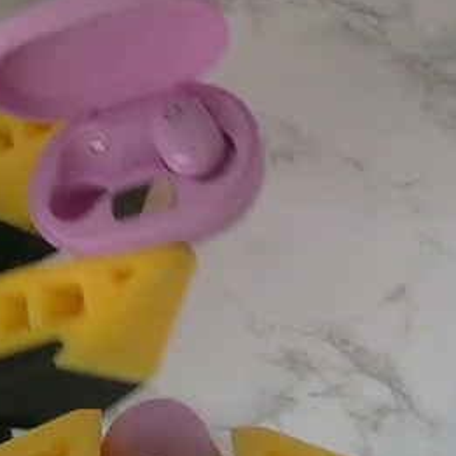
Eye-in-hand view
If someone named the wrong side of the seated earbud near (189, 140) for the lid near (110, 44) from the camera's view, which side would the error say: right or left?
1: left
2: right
2: right
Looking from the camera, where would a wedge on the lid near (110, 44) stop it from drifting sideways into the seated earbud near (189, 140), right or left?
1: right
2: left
1: right
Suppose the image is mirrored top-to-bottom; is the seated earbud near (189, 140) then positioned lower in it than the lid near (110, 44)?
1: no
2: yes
1: no
